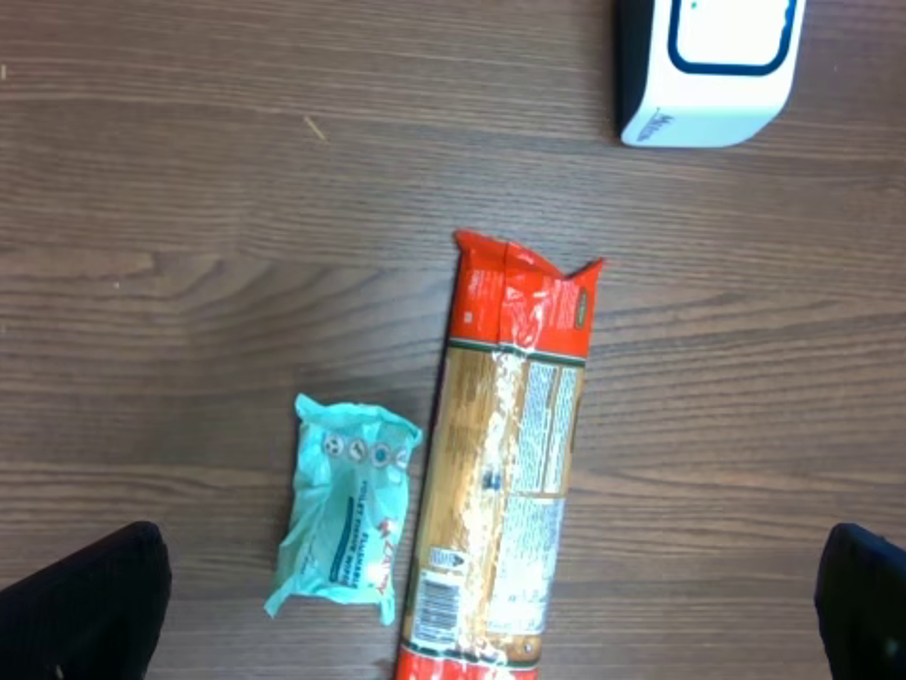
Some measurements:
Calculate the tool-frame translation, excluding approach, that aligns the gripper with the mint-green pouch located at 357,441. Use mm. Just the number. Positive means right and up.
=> -73, -135
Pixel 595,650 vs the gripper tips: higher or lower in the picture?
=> lower
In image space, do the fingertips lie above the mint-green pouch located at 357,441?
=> no
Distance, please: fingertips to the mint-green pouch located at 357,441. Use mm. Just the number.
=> 270
